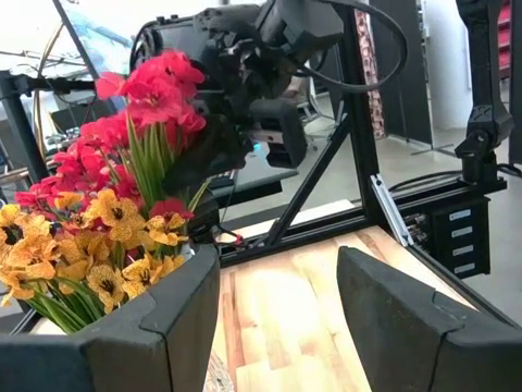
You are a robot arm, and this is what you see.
1. Gripper needs to go left or right to reach the yellow flowers near (60, 250)?
left
2. With 8.3 inches more along my pointing direction, would I still be short of the yellow flowers near (60, 250)?
no
